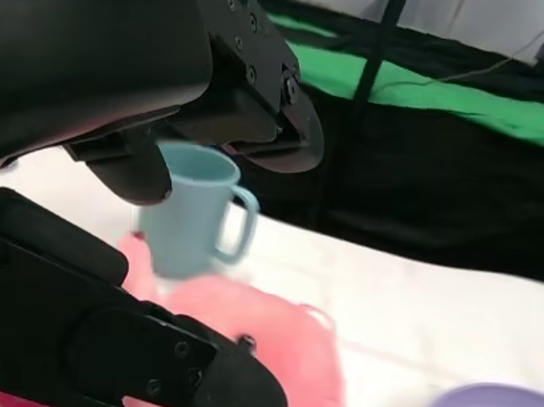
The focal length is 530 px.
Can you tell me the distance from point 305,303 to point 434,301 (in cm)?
14.6

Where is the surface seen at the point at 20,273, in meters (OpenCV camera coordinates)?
(-0.042, 0.012, 0.084)

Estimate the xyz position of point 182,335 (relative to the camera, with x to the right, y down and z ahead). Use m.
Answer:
(-0.018, 0.027, 0.105)

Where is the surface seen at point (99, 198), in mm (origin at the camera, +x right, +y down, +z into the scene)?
(-181, -5, 541)

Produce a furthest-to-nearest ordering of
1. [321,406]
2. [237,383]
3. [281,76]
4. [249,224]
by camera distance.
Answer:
[249,224] > [321,406] > [281,76] > [237,383]

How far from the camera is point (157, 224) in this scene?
438mm

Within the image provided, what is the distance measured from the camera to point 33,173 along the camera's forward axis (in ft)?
1.808

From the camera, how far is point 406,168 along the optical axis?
0.895 metres

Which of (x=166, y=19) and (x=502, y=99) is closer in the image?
(x=166, y=19)

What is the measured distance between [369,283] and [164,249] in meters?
0.211

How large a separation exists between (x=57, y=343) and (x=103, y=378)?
0.011 meters

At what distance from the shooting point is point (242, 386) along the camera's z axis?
11.3 cm

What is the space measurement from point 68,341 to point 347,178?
842mm

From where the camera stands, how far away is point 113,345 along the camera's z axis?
3.74 inches

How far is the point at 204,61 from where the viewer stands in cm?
8.9

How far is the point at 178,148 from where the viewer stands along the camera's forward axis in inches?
18.20

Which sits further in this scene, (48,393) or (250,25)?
(250,25)

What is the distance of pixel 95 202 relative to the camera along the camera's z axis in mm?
530

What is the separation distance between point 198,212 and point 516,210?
2.029 ft

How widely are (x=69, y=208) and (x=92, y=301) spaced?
44.9 cm

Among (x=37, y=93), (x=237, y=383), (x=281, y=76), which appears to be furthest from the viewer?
(x=281, y=76)

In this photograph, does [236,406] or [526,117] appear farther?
[526,117]

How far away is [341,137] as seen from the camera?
2.995ft
